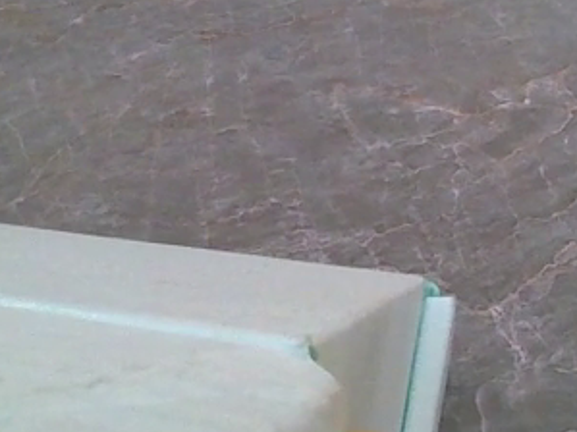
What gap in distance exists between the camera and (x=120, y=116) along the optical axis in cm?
27.3

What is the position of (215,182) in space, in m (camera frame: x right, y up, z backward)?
(-0.024, 0.011, -0.248)

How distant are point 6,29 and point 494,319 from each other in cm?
22.9

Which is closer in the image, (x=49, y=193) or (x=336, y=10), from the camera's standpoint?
(x=49, y=193)

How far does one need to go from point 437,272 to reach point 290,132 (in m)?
0.073

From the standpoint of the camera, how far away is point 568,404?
0.612ft

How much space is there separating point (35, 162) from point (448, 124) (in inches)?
5.61

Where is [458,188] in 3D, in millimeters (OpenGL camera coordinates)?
(52, 9, -230)

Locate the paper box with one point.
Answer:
(4, 375)

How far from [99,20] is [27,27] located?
31mm

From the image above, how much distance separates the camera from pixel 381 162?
0.241 meters

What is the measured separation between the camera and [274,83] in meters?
0.270

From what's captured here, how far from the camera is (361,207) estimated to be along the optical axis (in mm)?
232

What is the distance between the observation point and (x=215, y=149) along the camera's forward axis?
257 millimetres

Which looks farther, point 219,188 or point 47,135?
point 47,135

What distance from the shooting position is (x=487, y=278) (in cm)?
21.1

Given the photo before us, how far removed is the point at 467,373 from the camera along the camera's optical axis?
19.6 centimetres

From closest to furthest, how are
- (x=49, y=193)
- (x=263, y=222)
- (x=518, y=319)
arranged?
(x=518, y=319) → (x=263, y=222) → (x=49, y=193)
